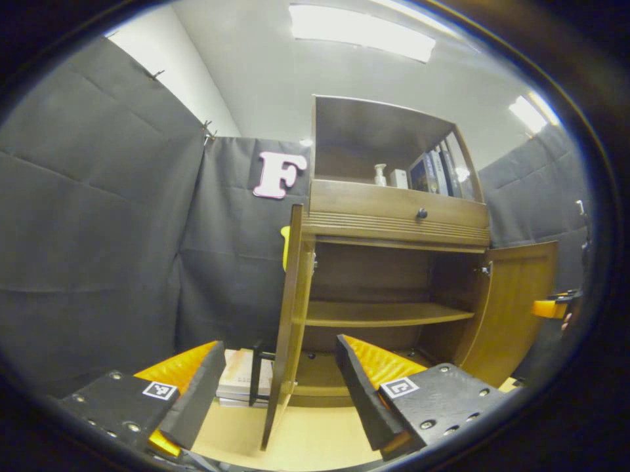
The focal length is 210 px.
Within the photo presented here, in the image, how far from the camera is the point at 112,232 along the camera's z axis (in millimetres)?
508

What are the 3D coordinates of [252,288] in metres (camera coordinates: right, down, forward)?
(-0.325, 0.321, 1.051)

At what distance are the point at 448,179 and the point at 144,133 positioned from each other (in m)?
1.416

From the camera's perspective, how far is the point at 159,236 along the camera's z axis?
77.5 centimetres

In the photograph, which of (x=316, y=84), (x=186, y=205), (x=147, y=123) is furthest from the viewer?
(x=316, y=84)

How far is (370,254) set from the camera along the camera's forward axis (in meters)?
0.935

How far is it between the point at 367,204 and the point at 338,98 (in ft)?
1.970

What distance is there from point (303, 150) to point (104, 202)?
50.17 inches

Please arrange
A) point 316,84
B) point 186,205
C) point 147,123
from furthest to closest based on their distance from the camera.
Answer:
point 316,84 → point 186,205 → point 147,123

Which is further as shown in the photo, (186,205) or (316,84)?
(316,84)

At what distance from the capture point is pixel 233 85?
1.730 metres

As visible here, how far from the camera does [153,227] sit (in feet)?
2.433

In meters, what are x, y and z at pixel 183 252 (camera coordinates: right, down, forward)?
(-0.713, 0.106, 0.975)

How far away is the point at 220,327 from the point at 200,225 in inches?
26.19

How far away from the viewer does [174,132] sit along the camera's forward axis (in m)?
0.850

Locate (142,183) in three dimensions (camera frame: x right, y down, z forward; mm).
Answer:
(-748, -273, 665)

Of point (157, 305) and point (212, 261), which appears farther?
point (212, 261)

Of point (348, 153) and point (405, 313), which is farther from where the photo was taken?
point (348, 153)

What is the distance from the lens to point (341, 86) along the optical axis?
180.6 cm

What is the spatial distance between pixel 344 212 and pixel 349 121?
624 mm

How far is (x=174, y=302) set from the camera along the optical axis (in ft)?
2.734

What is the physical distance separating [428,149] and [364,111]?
42.9 centimetres

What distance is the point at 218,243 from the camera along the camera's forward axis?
3.421 feet
